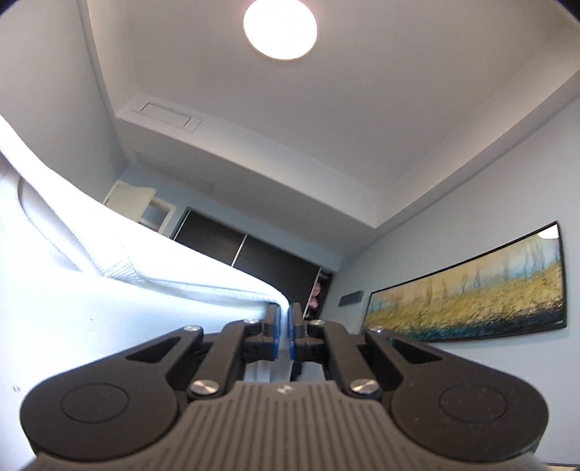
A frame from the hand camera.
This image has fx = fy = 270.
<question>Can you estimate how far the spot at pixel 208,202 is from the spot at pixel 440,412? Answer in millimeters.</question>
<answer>approx. 2973 mm</answer>
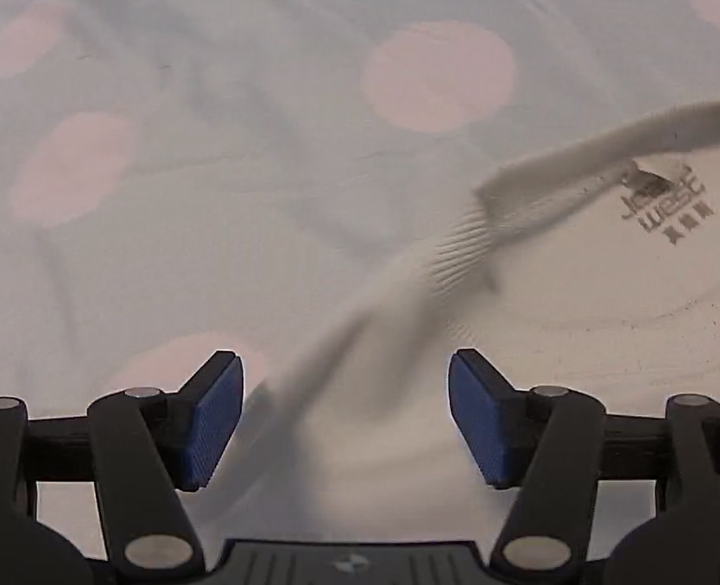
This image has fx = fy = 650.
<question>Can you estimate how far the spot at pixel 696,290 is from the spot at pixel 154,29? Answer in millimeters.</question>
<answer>approx. 291 mm</answer>
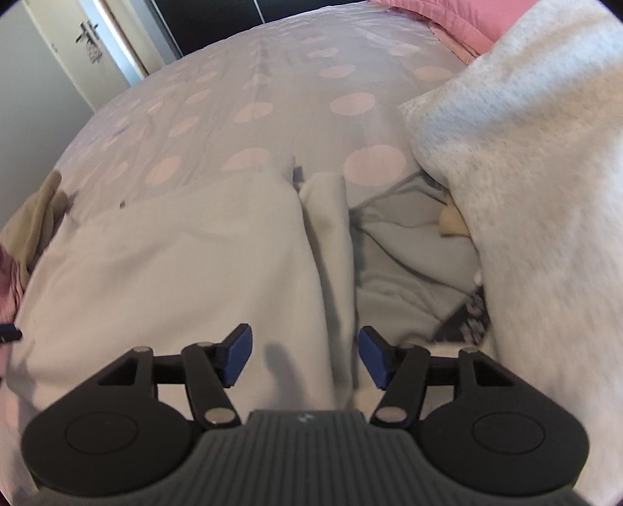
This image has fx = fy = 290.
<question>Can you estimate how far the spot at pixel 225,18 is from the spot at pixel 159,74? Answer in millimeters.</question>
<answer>approx. 1047 mm</answer>
